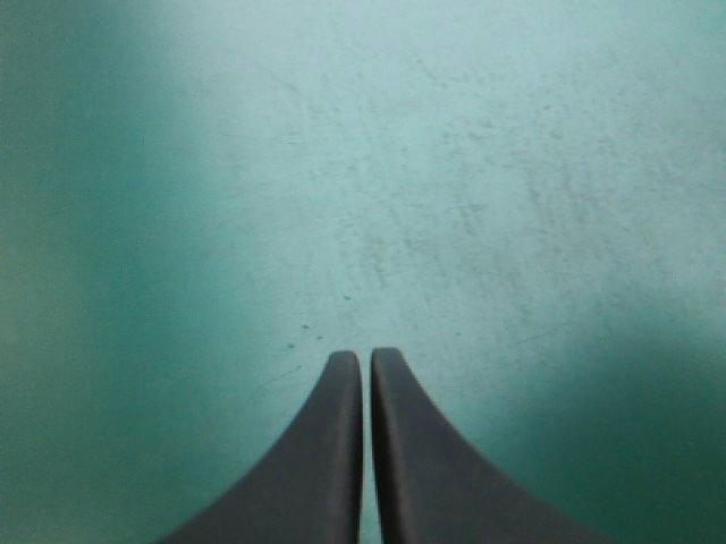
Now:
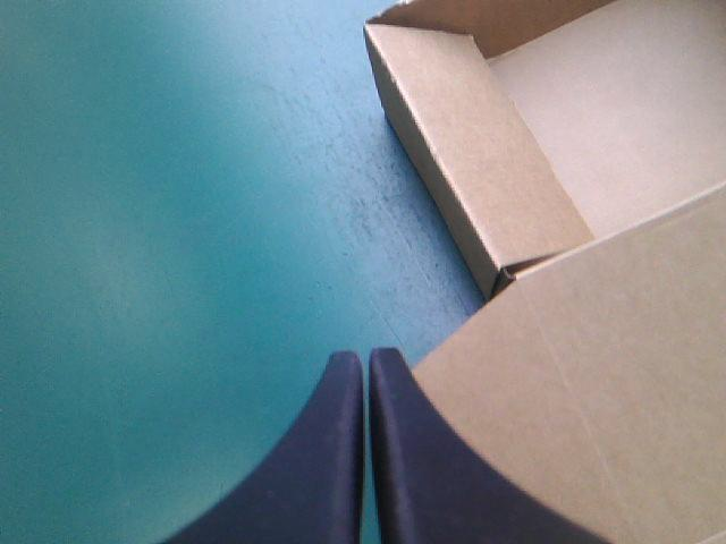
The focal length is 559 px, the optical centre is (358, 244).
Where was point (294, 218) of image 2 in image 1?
[292, 239]
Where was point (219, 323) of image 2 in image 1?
[164, 348]
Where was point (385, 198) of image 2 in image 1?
[406, 241]
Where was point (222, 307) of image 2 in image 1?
[174, 329]
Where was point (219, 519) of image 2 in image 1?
on the gripper
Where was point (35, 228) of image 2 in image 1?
out of view
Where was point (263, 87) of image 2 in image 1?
[286, 86]
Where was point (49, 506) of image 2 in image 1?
out of view
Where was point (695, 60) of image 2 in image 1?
out of view
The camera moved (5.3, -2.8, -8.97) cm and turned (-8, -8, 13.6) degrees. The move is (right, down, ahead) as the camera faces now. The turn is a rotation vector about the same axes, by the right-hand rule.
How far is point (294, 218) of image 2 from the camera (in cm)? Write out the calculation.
Same point in image 1: (292, 239)
Lens distortion: small
Without the rotation = (292, 239) rotated by (8, 8, -13.6) degrees = (361, 168)
Parallax in x = 361 - 294 = 67 px
Pixels from centre = 361 - 358 = 3 px
Depth = (focal length * move right - pixels from centre * move ahead) / parallax = (559 * 5.3 - 3 * (-8.97)) / 67 = (2962.7 - (-26.91)) / 67 = 2989.61 / 67 = 44.6 cm
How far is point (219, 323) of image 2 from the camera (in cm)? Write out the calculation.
Same point in image 1: (164, 348)
Lens distortion: small
Without the rotation = (164, 348) rotated by (8, 8, -13.6) degrees = (269, 298)
Parallax in x = 269 - 219 = 50 px
Pixels from centre = 269 - 358 = -89 px
Depth = (focal length * move right - pixels from centre * move ahead) / parallax = (559 * 5.3 - (-89) * (-8.97)) / 50 = (2962.7 - 798.33) / 50 = 2164.37 / 50 = 43.3 cm
